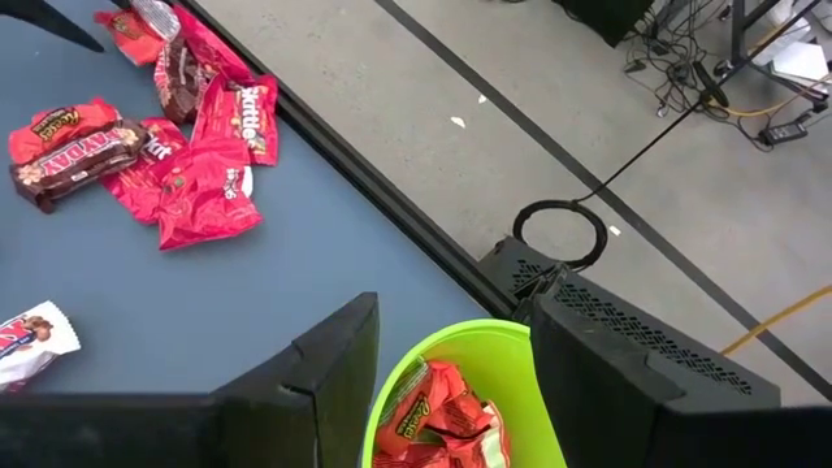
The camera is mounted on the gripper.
which direction should the robot hand go, and how much, to face the candy at (39,338) straight on
In cm, please. Answer: left 24 cm and down 9 cm
Is the lime green basket at (486,345) inside 40 cm of the manipulator's finger tips? Answer: yep
How much farther forward along the tool axis is the candy at (39,338) than the fingertips? In cm, please. Answer: 12 cm
